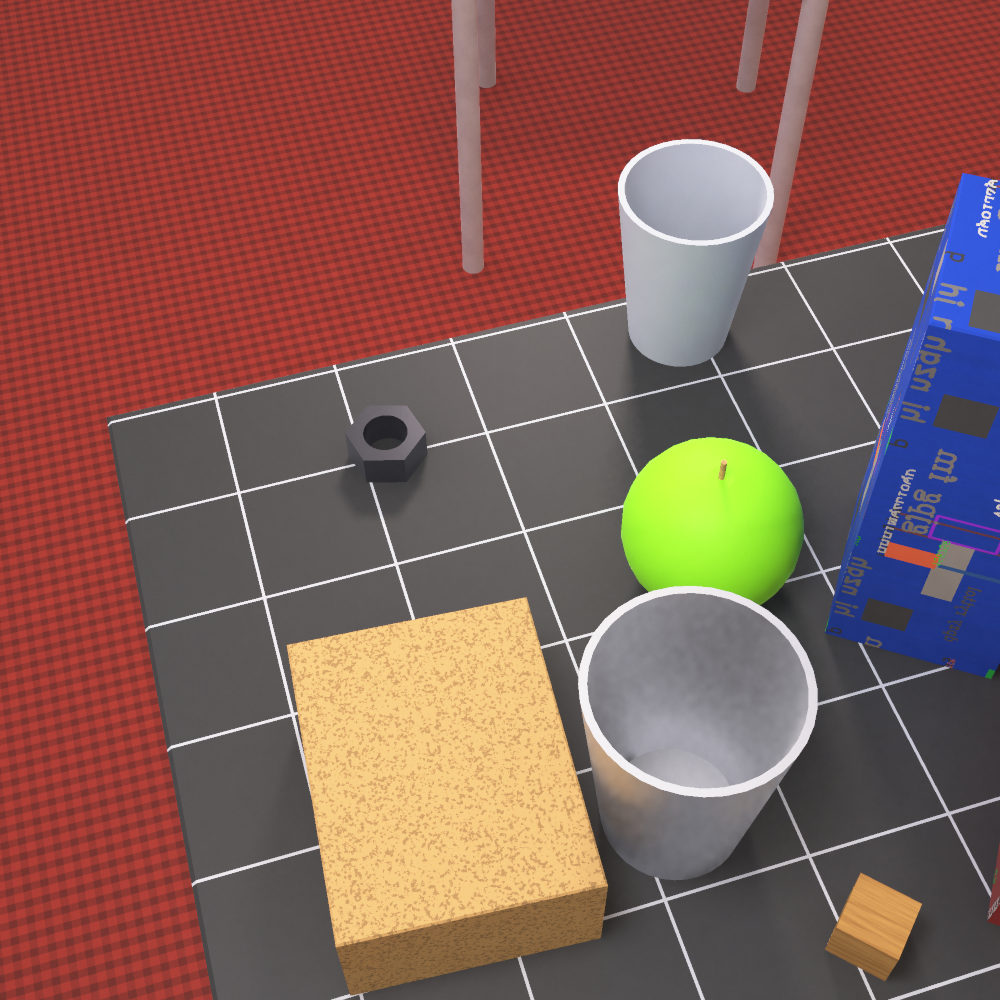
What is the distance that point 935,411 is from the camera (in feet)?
1.60

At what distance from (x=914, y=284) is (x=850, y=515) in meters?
0.15

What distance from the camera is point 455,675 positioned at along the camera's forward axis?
21.38 inches

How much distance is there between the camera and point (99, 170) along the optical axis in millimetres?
2014

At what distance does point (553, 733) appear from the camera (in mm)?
528

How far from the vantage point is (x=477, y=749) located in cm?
52.5

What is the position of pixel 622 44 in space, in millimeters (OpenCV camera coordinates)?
(185, -686, 2169)

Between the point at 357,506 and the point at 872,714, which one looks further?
the point at 357,506

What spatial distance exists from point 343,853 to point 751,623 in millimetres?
164

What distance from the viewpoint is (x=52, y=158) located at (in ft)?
6.66

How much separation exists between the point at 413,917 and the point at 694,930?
4.57 inches

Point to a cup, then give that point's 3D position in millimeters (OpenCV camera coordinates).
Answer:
(691,723), at (75, 88, 564)

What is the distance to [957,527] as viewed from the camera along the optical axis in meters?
0.53

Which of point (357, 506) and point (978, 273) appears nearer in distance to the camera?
point (978, 273)

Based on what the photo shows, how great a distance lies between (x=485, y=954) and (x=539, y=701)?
93mm

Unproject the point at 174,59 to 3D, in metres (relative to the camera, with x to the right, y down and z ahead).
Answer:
(-0.488, -0.660, 2.158)

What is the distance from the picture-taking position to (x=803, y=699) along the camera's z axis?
0.49 metres

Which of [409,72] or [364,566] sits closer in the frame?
[364,566]
